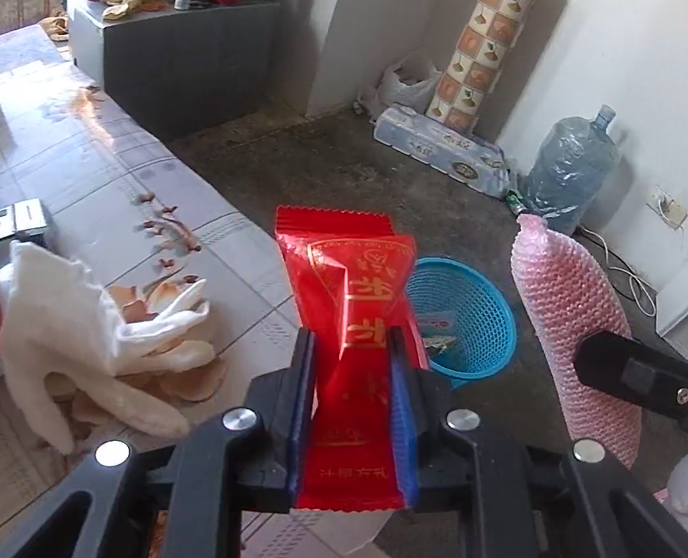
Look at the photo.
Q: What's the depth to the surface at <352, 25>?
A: Approximately 1.20 m.
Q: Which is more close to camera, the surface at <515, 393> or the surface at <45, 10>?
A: The surface at <515, 393>, I think.
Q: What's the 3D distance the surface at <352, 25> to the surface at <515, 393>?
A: Just about 1.22 m.
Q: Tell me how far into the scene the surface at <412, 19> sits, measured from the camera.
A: Somewhere near 1.39 m.
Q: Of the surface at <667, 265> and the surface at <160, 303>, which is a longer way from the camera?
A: The surface at <667, 265> is the farther one.
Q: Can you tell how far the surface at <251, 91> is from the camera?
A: 1.23 m from the camera.
